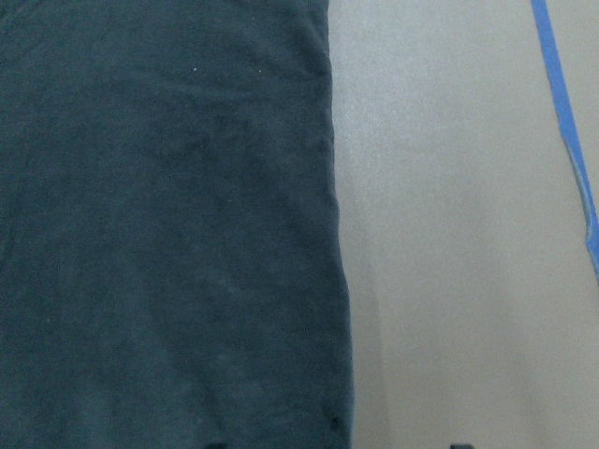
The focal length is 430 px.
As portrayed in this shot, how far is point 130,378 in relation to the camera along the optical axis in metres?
0.185

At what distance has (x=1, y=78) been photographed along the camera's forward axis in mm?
239

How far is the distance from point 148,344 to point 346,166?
131mm

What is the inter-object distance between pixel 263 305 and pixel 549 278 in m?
0.140

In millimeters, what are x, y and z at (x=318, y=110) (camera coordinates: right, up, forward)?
(10, 62, 238)

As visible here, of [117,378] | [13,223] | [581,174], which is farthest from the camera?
[581,174]

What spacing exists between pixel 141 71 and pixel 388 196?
0.156 metres

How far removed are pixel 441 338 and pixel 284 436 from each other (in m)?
0.082

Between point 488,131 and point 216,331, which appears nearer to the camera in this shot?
point 216,331

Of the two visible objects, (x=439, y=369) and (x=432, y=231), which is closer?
(x=439, y=369)

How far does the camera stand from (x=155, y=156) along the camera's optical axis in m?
0.226

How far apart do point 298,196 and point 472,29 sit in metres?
0.161

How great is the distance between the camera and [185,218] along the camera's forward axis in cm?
21.3

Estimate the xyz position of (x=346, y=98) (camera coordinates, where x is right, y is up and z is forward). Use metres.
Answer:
(0.026, 0.071, 0.247)

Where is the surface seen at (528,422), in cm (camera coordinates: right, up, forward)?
(9.9, -8.7, 18.7)

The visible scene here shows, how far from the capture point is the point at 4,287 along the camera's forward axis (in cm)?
19.8

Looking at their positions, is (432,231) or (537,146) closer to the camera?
(432,231)

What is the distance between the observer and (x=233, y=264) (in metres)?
0.205

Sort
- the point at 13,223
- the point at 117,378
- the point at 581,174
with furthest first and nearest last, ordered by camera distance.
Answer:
the point at 581,174
the point at 13,223
the point at 117,378

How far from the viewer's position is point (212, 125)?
234 mm

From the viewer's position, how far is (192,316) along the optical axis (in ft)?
0.641

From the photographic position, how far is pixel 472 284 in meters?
0.209

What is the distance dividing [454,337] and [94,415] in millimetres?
160
